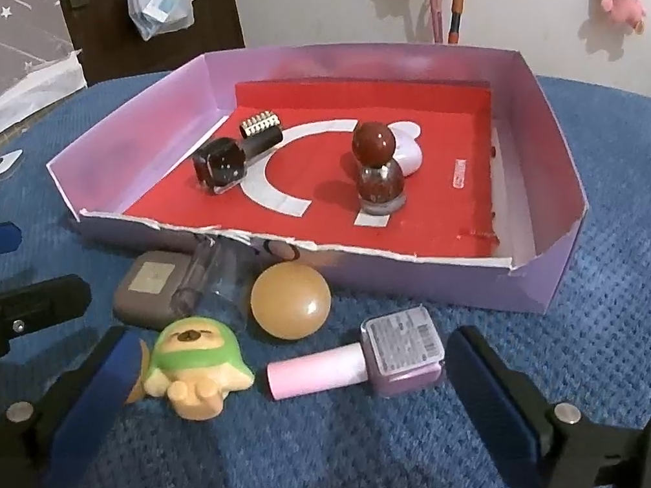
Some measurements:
To approach the toy bear near (196, 368), should a gripper at the image's centre head left or right in the picture?
Options: right | left
left
A crop window is centered on the toy bear near (196, 368). To re-center it on the pink-capped polish bottle near (364, 359), which way should it slide, right or left?
Options: right | left
right
